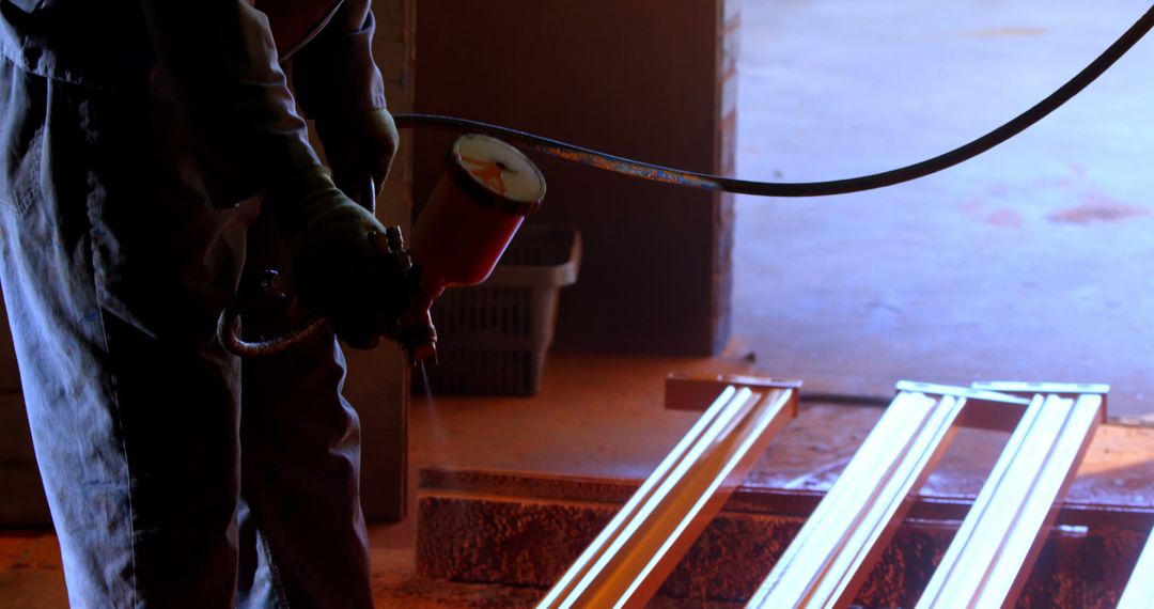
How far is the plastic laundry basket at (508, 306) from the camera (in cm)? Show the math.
Opposite edges: (529, 224), (468, 396)
True span: about 29.1 cm
Span in pixels = sqrt((529 - 468)^2 + (396 - 224)^2) = 182 px
Focal length: about 3380 px
Depth = focal length * true span / span in pixels = 3380 * 29.1 / 182 = 540.4 cm
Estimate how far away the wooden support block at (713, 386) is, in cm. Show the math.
Opposite edges: (663, 391), (800, 396)
True span: about 19.0 cm
Span in pixels = sqrt((800 - 663)^2 + (396 - 391)^2) = 137 px
Depth = focal length * true span / span in pixels = 3380 * 19.0 / 137 = 468.8 cm
